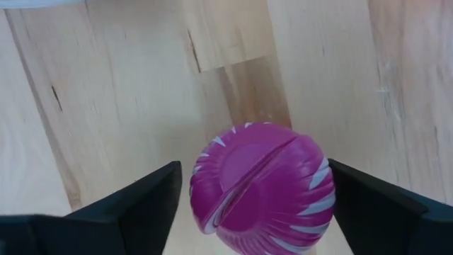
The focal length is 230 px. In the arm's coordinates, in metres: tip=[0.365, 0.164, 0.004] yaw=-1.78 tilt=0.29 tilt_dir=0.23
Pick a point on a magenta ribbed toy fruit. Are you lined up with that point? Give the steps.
Magenta ribbed toy fruit: pixel (263, 188)
Where the gripper would land: (249, 170)
Offset right in the picture ≈ 0.005 m
Offset up in the picture ≈ 0.004 m
Picture right, in the arm's axes = (cos(yaw), sin(yaw)) = (cos(-1.78), sin(-1.78)) = (-0.208, -0.978)
Picture up, in the arm's axes = (-sin(yaw), cos(yaw)) = (0.978, -0.208)
Move = offset right * picture right + offset up * picture up = 0.005 * (-0.208, -0.978) + 0.004 * (0.978, -0.208) = (0.003, -0.006) m
Goal = tip + move = (0.365, 0.164) + (0.003, -0.006) = (0.368, 0.158) m
Length of the move = sqrt(0.003^2 + (-0.006)^2) = 0.007 m
Lined up (within 0.02 m)? 0.007 < 0.02, so yes
